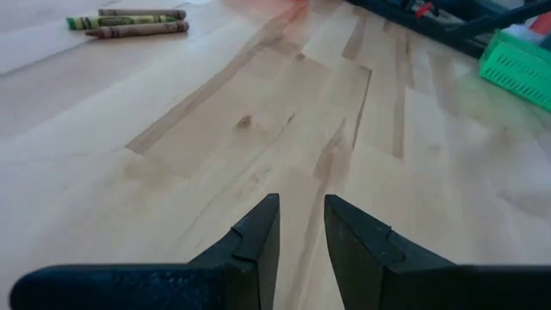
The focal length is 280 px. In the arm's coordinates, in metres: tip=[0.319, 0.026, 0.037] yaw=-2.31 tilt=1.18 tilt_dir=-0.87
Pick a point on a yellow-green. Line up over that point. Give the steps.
Yellow-green: pixel (95, 21)
Going straight down, the gripper lands at: (270, 259)
Offset right in the picture ≈ -0.158 m
Offset up in the picture ≈ 0.176 m
Picture right, in the arm's axes = (cos(yaw), sin(yaw)) = (cos(-2.31), sin(-2.31)) = (-0.674, -0.739)
Picture up, in the arm's axes = (-sin(yaw), cos(yaw)) = (0.739, -0.674)
Move = offset right * picture right + offset up * picture up = -0.158 * (-0.674, -0.739) + 0.176 * (0.739, -0.674) = (0.237, -0.002) m
Target = tip + move = (0.319, 0.026) + (0.237, -0.002) = (0.556, 0.024) m
Distance to move = sqrt(0.237^2 + (-0.002)^2) = 0.237 m
Lined up before the move (within 0.02 m)? 0.237 >= 0.02, so no
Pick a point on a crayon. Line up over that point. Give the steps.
Crayon: pixel (131, 30)
Going straight down, the gripper lands at: (270, 259)
Offset right in the picture ≈ -0.132 m
Offset up in the picture ≈ 0.182 m
Picture right, in the arm's axes = (cos(yaw), sin(yaw)) = (cos(-2.31), sin(-2.31)) = (-0.674, -0.739)
Picture up, in the arm's axes = (-sin(yaw), cos(yaw)) = (0.739, -0.674)
Move = offset right * picture right + offset up * picture up = -0.132 * (-0.674, -0.739) + 0.182 * (0.739, -0.674) = (0.223, -0.025) m
Target = tip + move = (0.319, 0.026) + (0.223, -0.025) = (0.542, 0.001) m
Distance to move = sqrt(0.223^2 + (-0.025)^2) = 0.224 m
Lined up before the move (within 0.02 m)? 0.224 >= 0.02, so no
